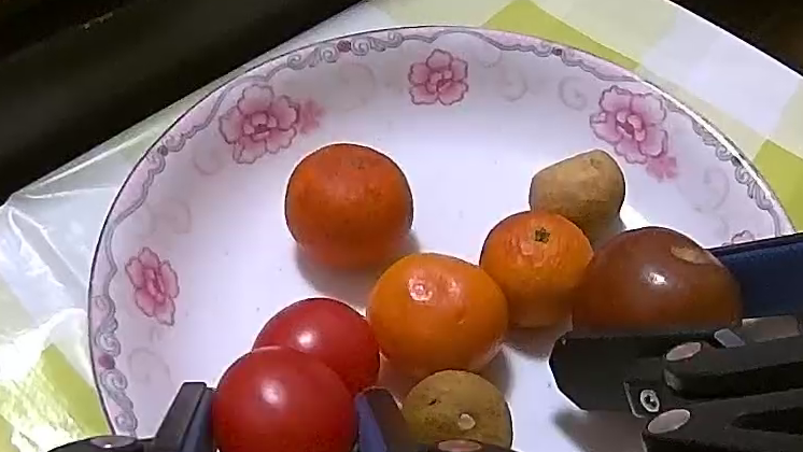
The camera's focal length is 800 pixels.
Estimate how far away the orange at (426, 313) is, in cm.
19.6
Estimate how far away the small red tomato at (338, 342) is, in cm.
18.4
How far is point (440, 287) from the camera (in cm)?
18.2
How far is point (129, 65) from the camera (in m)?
0.256
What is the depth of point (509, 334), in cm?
20.2
